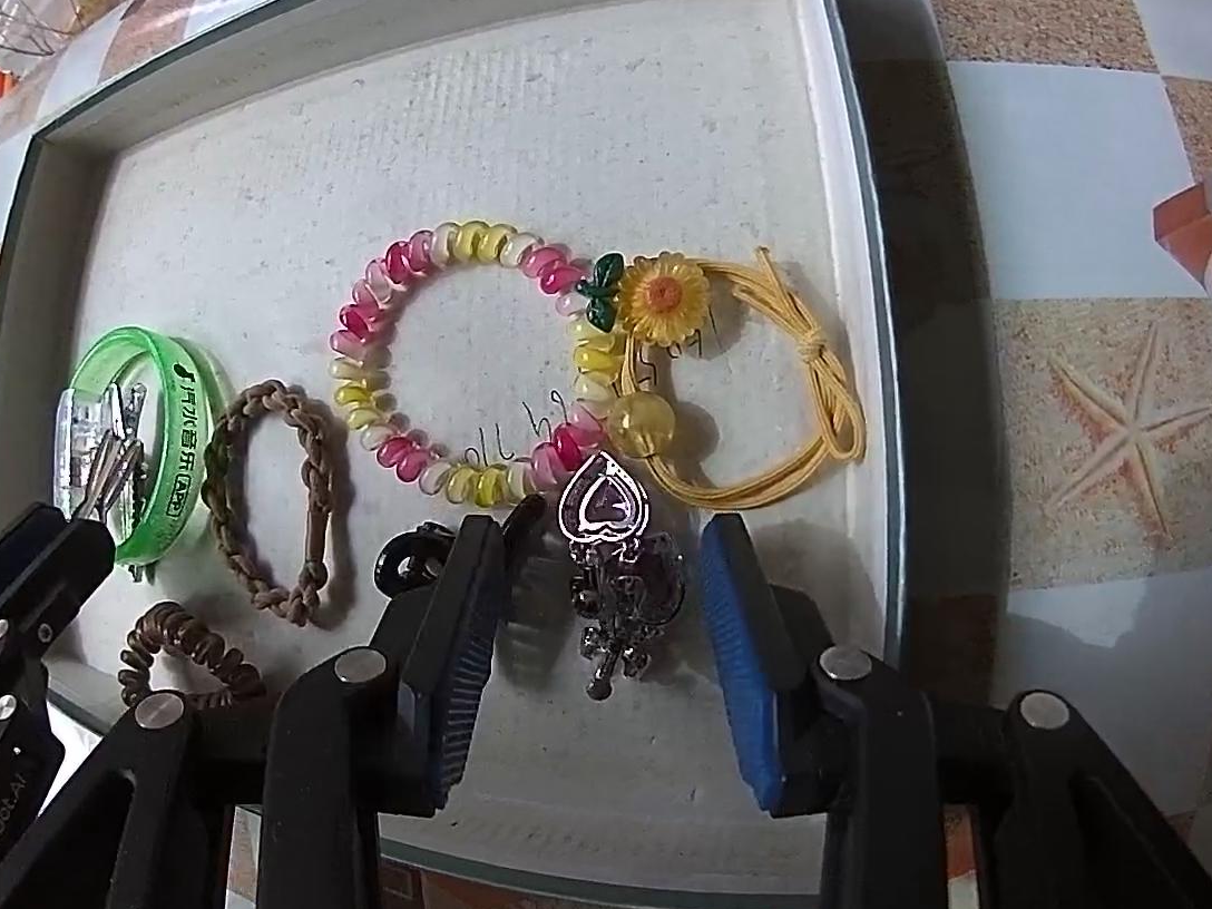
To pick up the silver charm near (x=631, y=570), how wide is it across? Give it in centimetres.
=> 2.2 centimetres
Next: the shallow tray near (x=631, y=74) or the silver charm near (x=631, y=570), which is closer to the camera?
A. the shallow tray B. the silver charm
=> B
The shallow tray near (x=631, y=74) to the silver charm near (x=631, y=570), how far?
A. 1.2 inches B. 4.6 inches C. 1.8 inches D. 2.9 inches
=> B
